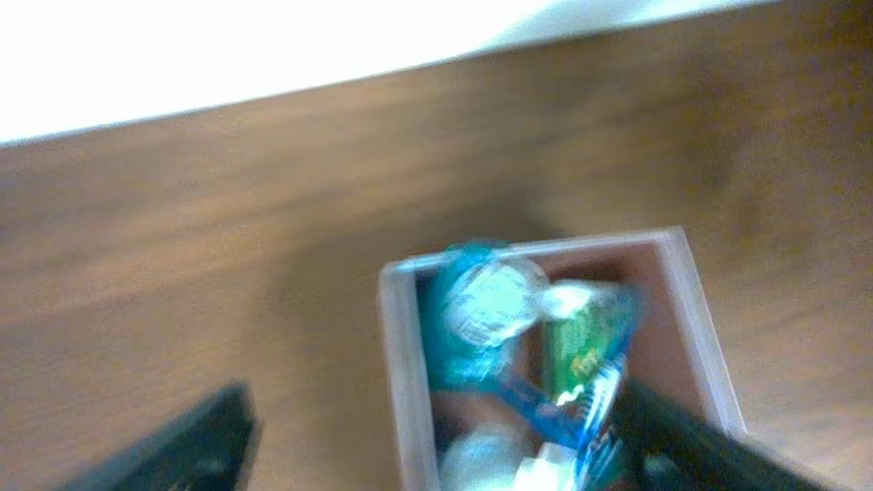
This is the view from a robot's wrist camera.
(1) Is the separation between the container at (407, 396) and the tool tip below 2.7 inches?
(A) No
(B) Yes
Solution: A
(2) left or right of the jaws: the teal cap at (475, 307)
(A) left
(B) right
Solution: B
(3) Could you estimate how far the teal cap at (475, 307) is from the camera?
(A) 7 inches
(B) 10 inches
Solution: A
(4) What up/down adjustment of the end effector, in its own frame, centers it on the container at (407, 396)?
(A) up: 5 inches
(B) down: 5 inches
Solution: B
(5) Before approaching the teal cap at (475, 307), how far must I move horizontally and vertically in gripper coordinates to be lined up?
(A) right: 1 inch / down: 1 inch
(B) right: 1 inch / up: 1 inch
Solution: A
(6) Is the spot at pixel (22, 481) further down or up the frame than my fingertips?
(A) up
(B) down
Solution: B
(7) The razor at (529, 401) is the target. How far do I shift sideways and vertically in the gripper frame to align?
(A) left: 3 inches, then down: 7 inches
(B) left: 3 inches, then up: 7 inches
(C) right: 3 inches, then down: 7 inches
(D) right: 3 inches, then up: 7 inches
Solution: C
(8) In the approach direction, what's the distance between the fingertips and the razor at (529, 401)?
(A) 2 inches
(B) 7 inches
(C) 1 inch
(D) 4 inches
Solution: B
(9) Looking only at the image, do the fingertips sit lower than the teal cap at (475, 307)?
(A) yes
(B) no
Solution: A
